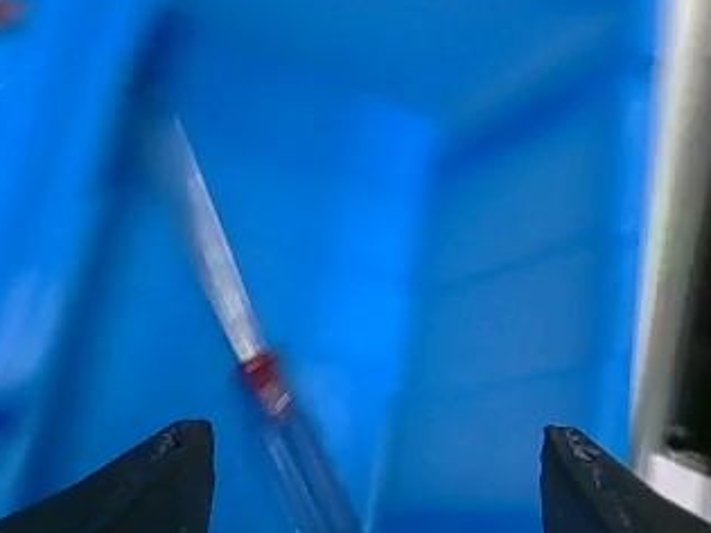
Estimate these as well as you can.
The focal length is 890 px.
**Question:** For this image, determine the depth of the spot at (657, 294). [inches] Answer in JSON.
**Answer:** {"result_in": 15.6}

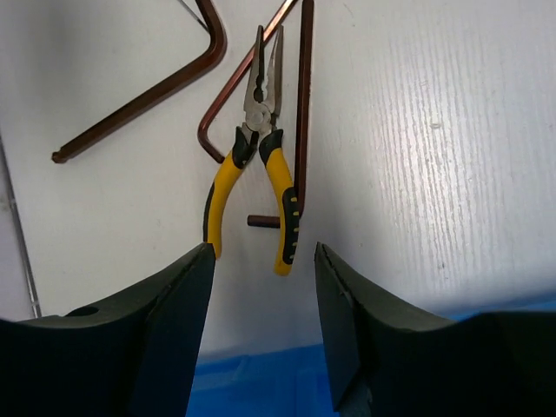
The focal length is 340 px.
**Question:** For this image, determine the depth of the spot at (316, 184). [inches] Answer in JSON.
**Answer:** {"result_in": 9.2}

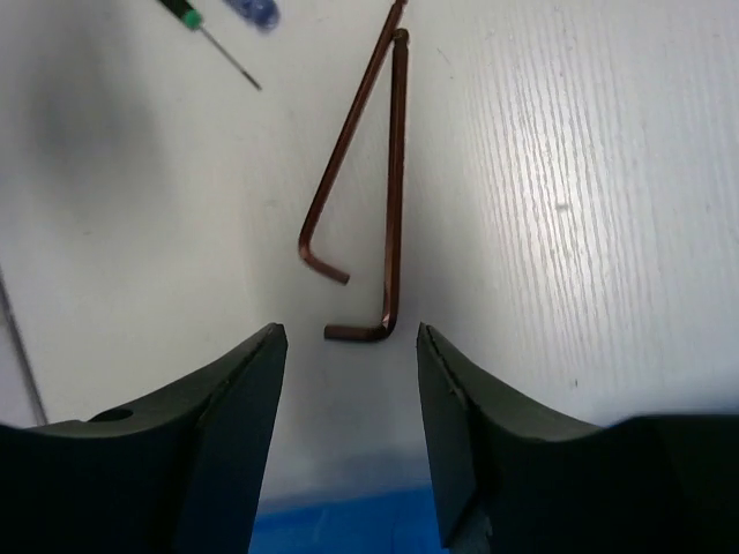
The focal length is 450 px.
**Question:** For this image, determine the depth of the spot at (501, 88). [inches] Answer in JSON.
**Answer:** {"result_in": 8.5}

